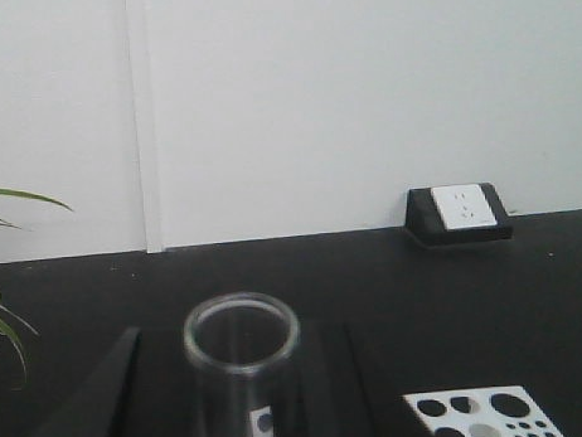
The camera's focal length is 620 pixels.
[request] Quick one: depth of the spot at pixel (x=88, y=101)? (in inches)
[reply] 34.6 inches
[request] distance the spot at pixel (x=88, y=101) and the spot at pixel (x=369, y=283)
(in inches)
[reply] 19.0 inches
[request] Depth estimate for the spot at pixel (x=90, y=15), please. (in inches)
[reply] 33.0 inches
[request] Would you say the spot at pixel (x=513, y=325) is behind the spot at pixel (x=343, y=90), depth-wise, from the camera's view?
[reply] no
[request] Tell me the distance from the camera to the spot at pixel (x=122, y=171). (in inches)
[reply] 36.6 inches
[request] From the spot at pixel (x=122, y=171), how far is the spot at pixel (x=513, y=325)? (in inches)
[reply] 23.0 inches
